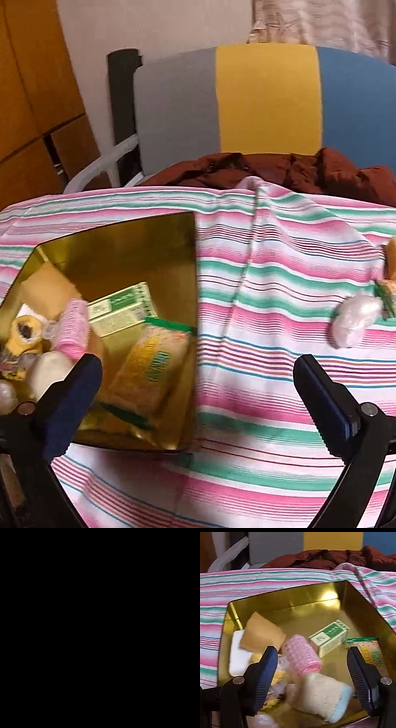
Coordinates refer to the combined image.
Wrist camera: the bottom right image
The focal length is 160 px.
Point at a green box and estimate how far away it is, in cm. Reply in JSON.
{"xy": [328, 637], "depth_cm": 25.6}
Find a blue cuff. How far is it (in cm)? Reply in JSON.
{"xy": [342, 703], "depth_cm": 15.9}
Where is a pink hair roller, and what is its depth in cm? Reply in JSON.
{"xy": [301, 656], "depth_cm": 22.4}
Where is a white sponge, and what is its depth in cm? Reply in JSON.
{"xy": [238, 656], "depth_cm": 23.4}
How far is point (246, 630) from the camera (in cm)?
22.7
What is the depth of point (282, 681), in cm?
18.8
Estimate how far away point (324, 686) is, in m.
0.173
